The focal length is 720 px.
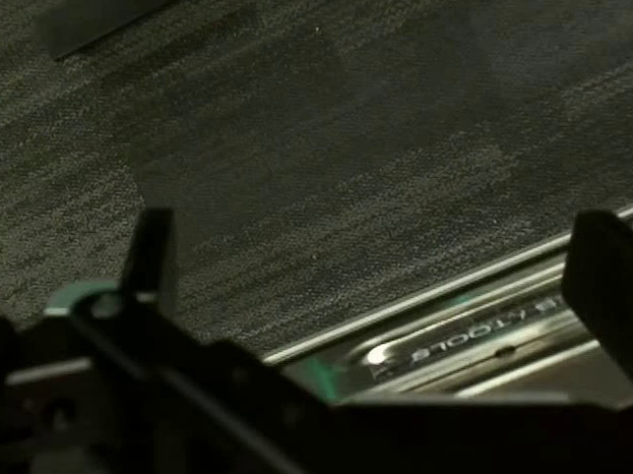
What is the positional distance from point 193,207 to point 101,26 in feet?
0.941

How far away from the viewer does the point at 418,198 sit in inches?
39.70

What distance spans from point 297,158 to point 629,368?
0.882 meters

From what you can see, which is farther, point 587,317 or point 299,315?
point 299,315

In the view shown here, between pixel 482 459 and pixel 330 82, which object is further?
pixel 330 82

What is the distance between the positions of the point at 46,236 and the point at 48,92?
21.3 cm

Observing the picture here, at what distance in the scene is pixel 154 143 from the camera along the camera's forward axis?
1.020m

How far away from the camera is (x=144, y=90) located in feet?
3.314

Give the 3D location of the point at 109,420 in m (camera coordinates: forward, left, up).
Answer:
(0.115, 0.033, -0.030)

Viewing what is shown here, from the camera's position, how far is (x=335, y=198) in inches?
39.98

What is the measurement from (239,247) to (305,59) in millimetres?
281

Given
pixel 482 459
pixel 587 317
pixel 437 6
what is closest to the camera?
pixel 482 459

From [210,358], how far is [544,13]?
38.45 inches

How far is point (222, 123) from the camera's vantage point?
101.1cm

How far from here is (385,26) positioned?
38.58 inches

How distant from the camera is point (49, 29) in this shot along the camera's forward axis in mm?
989

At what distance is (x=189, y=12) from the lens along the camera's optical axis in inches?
39.03

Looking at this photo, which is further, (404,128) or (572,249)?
(404,128)

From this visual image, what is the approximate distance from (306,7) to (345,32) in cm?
6.4

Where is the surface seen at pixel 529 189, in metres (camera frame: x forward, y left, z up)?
(0.998, -0.281, 0.065)

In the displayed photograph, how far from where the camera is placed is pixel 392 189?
39.73 inches

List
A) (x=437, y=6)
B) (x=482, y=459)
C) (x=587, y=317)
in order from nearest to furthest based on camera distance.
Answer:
(x=482, y=459), (x=587, y=317), (x=437, y=6)

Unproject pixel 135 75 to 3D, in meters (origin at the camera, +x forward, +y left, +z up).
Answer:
(1.008, 0.260, 0.233)
